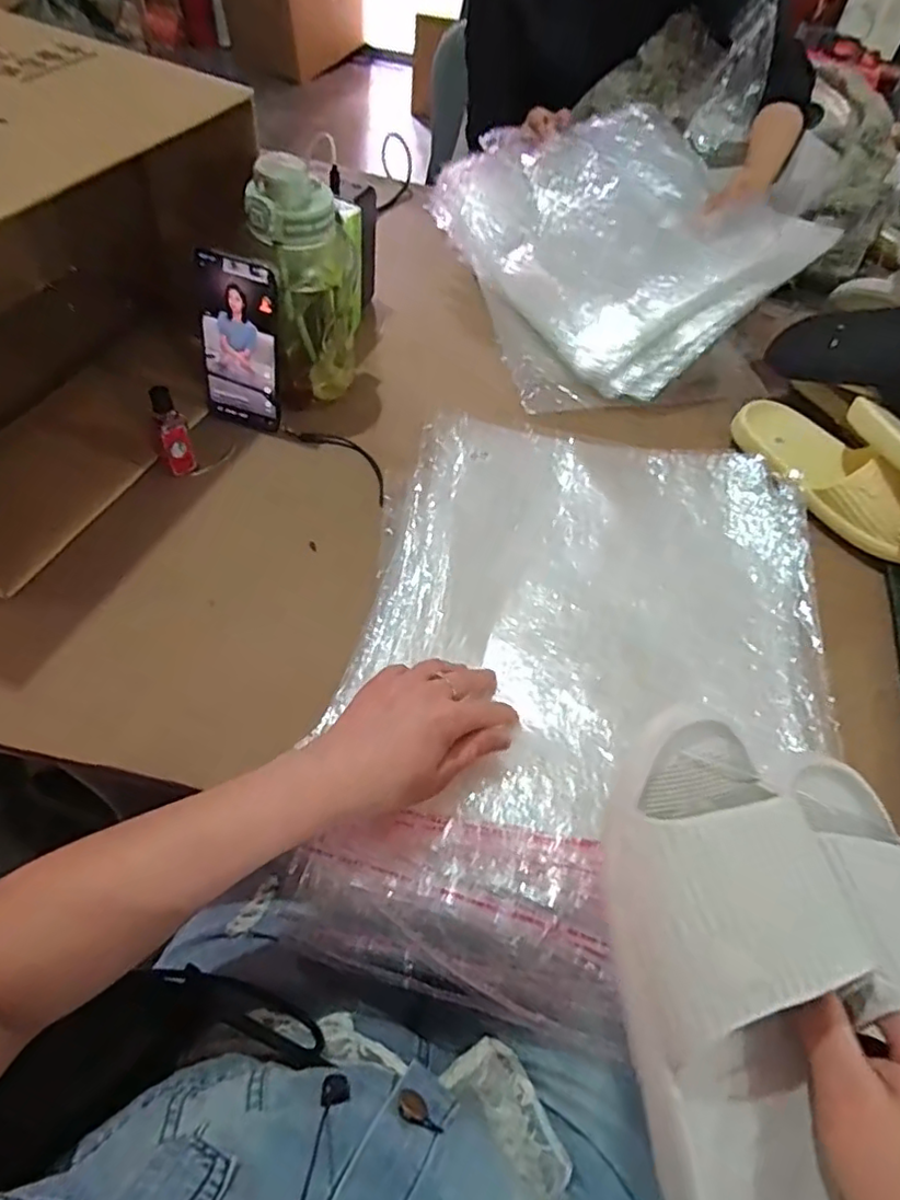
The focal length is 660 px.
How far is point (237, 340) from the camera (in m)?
0.601
